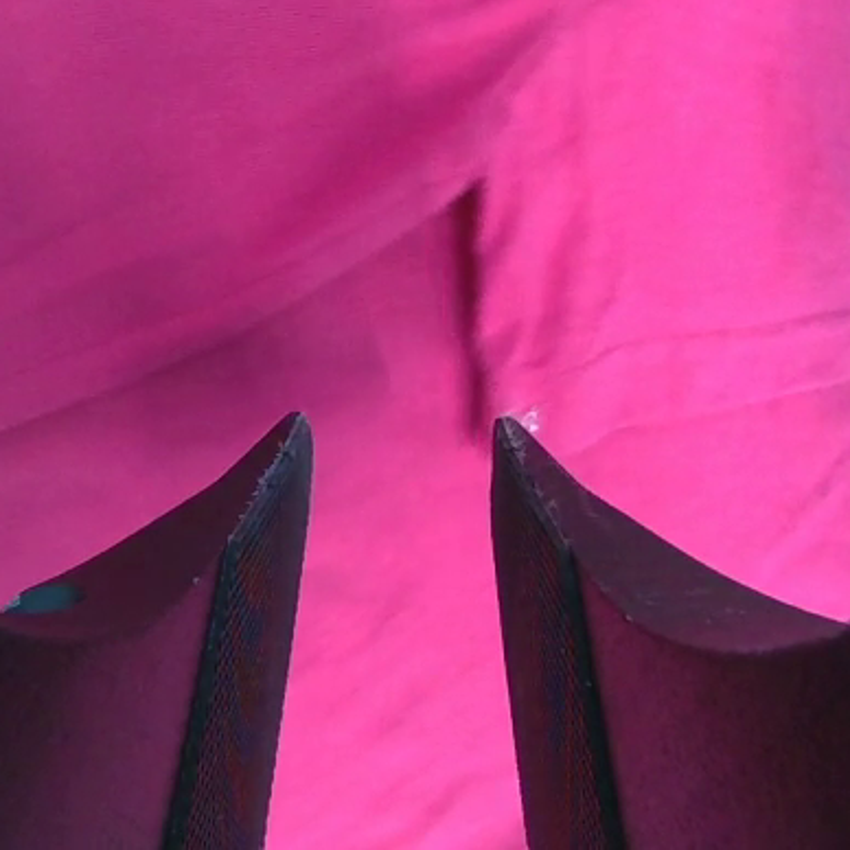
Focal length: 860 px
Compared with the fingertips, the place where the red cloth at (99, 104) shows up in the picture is higher.
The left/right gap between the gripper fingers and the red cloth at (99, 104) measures 0.044 m left.
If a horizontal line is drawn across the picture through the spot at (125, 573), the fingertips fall above it.
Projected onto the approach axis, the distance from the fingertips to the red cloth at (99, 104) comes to 0.025 m.
